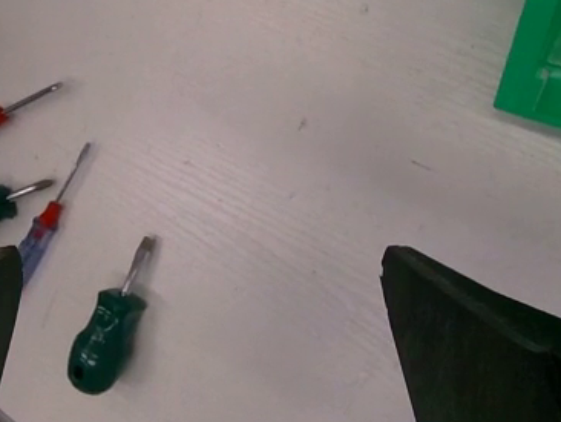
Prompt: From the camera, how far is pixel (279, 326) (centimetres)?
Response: About 33 cm

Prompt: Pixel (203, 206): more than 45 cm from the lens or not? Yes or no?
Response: No

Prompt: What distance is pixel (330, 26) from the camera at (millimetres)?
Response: About 307 mm

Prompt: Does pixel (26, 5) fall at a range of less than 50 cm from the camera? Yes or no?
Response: Yes

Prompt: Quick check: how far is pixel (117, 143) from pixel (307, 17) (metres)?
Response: About 0.14 m

